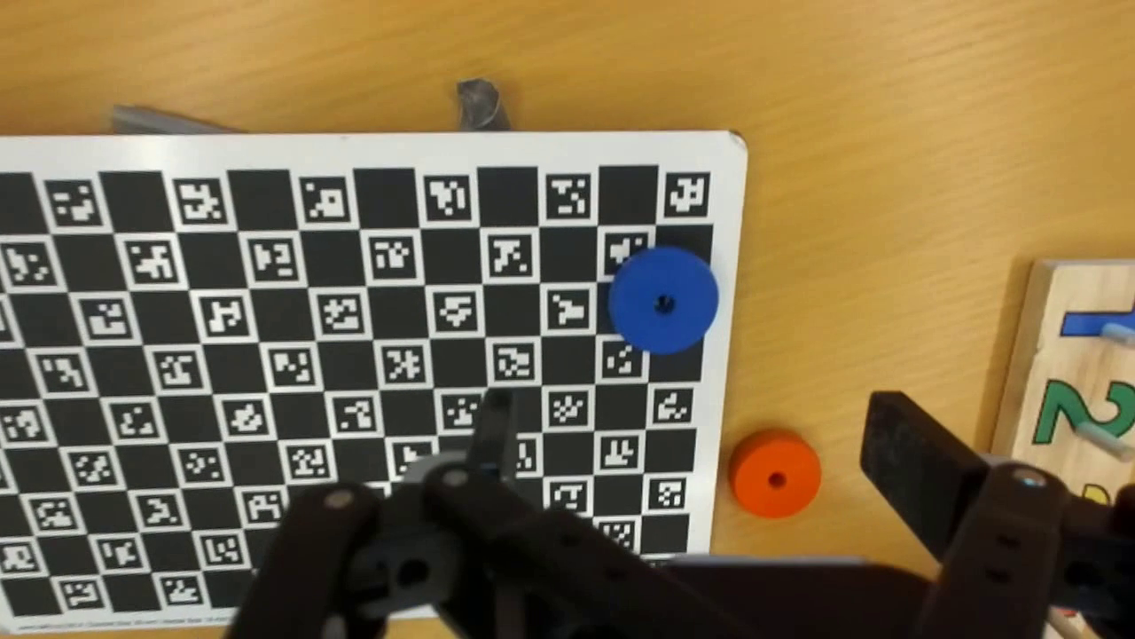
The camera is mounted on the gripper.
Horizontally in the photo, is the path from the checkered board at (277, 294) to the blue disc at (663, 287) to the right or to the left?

right

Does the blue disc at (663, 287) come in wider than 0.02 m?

yep

